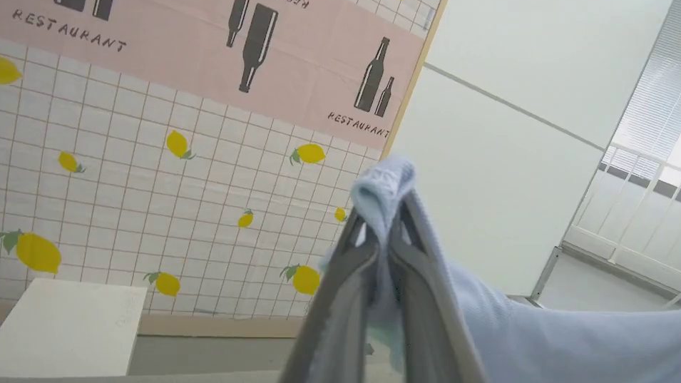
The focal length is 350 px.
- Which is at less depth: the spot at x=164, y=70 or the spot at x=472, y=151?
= spot at x=164, y=70
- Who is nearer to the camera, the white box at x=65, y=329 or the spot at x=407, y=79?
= white box at x=65, y=329
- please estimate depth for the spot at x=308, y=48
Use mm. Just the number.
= 775
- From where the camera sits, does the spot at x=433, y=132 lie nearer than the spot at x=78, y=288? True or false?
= false
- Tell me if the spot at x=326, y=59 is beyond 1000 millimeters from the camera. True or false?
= false
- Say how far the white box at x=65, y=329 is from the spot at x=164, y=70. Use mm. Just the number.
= 532
